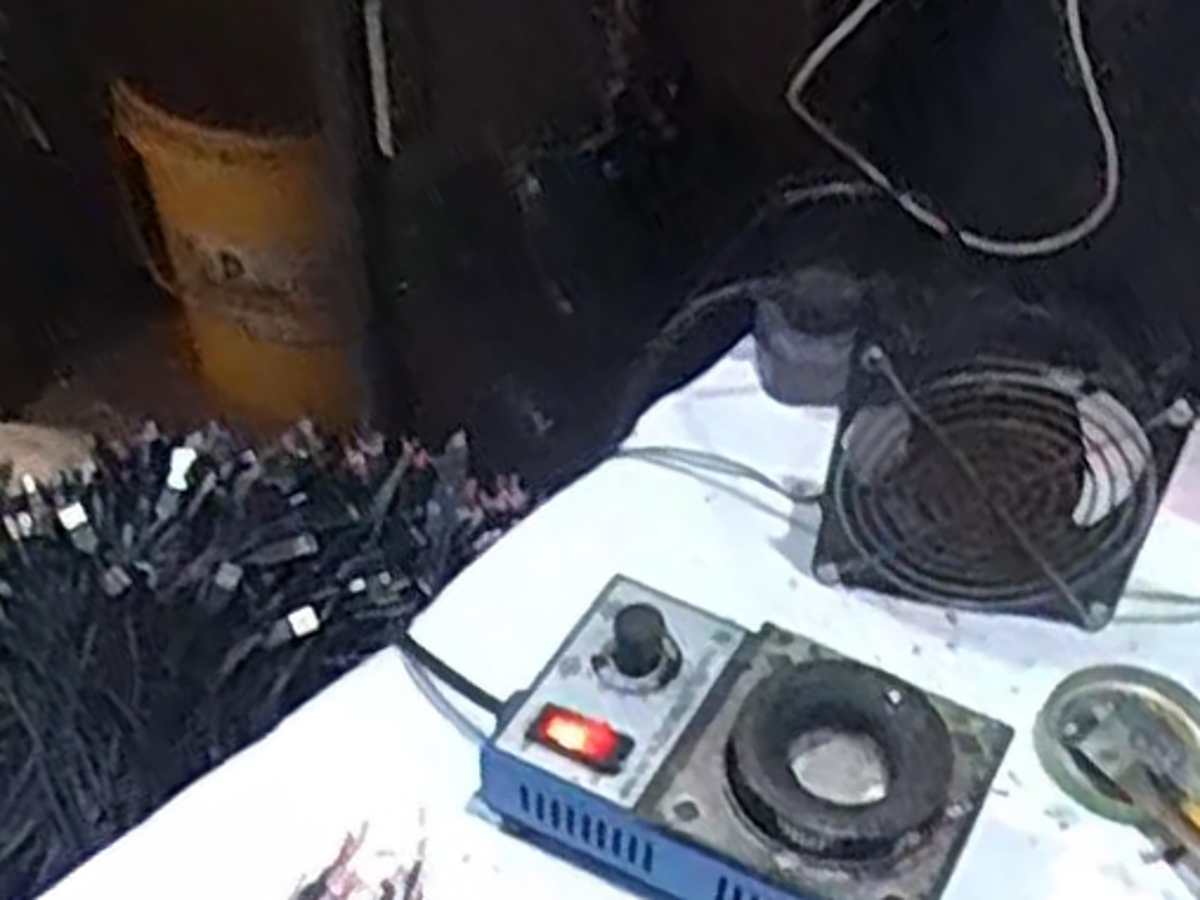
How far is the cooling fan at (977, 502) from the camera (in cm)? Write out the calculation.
Endpoints: (832, 445), (1155, 519)
True size ~ 12.1 cm
Size in pixels = sqrt((1155 - 832)**2 + (519 - 445)**2) = 331 px
Focal length ~ 1550 px
Distance from the camera = focal length * true size / size in pixels = 1550 * 12.1 / 331 = 56.7 cm
